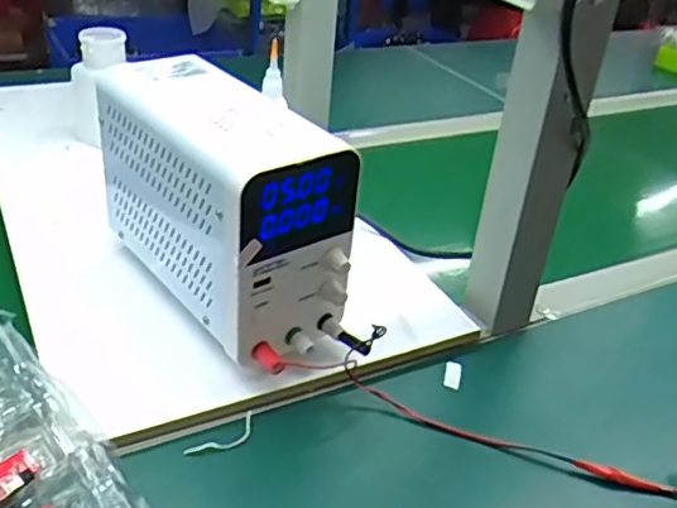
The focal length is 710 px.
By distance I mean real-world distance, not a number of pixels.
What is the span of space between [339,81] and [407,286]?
1149 mm

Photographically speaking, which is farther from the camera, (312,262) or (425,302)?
(425,302)

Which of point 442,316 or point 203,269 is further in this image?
point 442,316

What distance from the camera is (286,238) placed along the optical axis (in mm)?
431

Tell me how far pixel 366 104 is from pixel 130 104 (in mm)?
1140

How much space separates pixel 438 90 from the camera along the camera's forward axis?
1263mm

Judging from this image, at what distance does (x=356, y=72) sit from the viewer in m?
1.589

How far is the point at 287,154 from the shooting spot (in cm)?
40.8

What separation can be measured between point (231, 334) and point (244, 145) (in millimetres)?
120

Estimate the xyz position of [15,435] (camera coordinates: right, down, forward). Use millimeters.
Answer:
(-174, 98, 382)

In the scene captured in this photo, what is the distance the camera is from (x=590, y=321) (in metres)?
0.579

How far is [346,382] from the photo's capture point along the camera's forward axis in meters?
0.475

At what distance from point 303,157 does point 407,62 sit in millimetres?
1037

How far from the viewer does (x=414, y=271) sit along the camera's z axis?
1.982 feet

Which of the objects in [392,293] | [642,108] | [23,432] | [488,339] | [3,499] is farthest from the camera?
[642,108]

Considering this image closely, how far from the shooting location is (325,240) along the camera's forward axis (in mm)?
456

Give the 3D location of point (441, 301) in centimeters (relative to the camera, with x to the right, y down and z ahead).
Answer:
(8.4, 3.9, 57.6)

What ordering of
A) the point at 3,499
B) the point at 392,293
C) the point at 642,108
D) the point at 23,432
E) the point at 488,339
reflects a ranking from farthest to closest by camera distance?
1. the point at 642,108
2. the point at 392,293
3. the point at 488,339
4. the point at 23,432
5. the point at 3,499

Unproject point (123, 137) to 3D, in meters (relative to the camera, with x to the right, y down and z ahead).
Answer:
(-0.151, -0.082, 0.496)

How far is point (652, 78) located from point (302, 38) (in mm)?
1166

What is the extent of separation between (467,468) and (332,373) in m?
0.106

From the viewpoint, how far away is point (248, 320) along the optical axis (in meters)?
0.443

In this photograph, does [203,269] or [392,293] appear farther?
[392,293]
